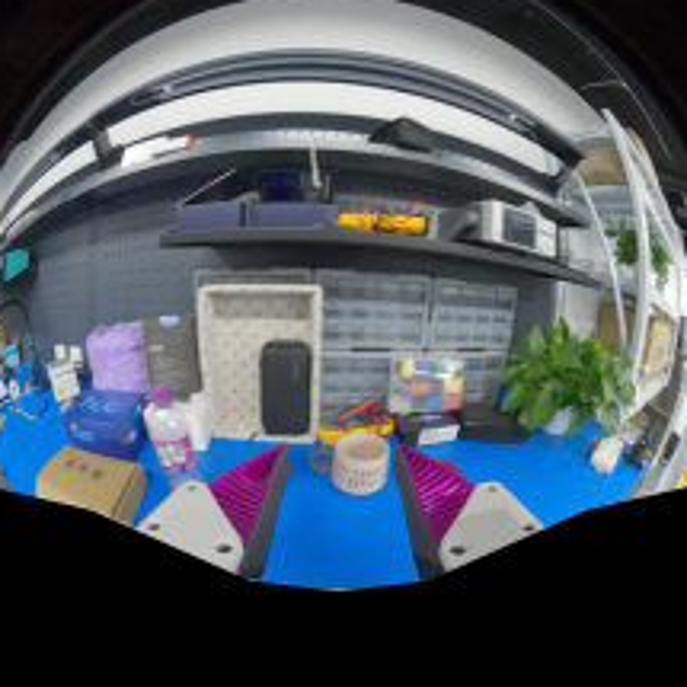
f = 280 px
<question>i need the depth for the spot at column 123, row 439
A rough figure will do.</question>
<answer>0.40 m.</answer>
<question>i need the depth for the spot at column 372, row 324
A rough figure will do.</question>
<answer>0.66 m.</answer>
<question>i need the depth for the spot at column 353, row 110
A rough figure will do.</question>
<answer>0.60 m.</answer>
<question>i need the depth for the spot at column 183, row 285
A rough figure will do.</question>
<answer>0.73 m.</answer>
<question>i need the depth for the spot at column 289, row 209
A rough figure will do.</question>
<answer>0.53 m.</answer>
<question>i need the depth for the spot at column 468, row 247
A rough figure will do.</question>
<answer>0.49 m.</answer>
